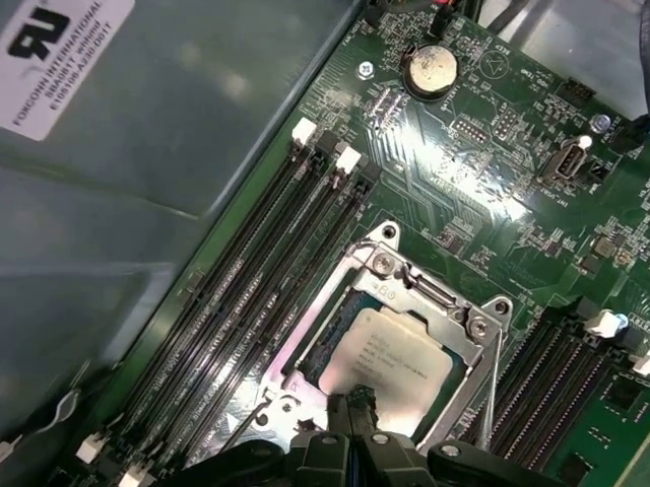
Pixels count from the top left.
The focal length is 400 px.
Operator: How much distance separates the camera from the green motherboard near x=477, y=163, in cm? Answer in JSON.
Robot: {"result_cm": 16.9}
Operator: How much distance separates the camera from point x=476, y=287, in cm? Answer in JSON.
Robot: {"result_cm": 16.8}
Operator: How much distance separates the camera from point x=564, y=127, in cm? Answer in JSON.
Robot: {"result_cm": 16.9}
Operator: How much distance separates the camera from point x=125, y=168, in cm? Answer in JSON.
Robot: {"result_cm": 9.6}
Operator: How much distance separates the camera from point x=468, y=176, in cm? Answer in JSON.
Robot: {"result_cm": 16.9}
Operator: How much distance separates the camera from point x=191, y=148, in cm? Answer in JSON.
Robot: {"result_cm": 11.9}
